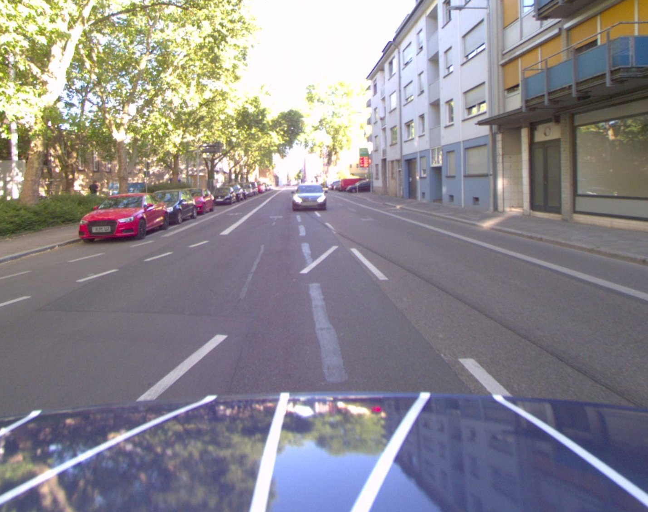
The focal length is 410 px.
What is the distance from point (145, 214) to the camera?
41.2ft

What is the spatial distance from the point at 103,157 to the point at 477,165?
40.9m

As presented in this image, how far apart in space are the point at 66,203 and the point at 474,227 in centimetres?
1647

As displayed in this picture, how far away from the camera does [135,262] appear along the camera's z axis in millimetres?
9184

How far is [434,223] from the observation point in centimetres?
1659

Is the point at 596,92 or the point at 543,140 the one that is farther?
the point at 543,140

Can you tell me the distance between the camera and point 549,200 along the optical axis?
1469 cm

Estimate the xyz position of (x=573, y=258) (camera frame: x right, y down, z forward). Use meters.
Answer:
(5.23, -0.03, 9.47)

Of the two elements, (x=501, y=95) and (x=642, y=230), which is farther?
(x=501, y=95)

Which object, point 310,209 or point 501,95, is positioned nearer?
point 501,95

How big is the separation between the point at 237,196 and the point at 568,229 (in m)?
25.9

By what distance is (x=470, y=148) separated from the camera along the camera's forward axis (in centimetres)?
2021

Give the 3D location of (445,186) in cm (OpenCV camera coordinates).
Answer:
(679, -404, 2387)

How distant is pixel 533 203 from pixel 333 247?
9.00 metres

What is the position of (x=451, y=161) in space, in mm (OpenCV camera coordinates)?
(6950, -5299, 23018)

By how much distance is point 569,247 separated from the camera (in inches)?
404

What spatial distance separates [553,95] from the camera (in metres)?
11.5

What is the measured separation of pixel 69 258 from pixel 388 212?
15.8 metres

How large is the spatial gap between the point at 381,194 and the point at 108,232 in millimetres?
31715

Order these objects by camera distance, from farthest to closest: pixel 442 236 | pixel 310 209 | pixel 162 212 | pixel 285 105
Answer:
1. pixel 285 105
2. pixel 310 209
3. pixel 162 212
4. pixel 442 236

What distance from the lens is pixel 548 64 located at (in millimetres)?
11415

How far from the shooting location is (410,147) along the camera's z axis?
30.0 meters

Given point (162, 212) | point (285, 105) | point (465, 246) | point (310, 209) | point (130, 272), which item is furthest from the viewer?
point (285, 105)
